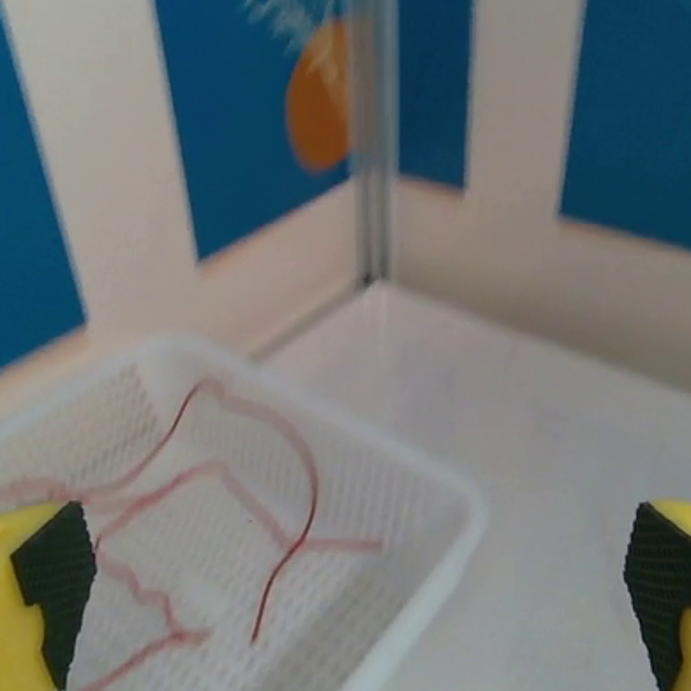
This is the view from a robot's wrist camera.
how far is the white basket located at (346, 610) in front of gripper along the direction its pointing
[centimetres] approx. 26.9cm
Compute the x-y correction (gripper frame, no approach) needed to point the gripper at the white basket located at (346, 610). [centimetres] left: 0.2cm / down: 35.1cm
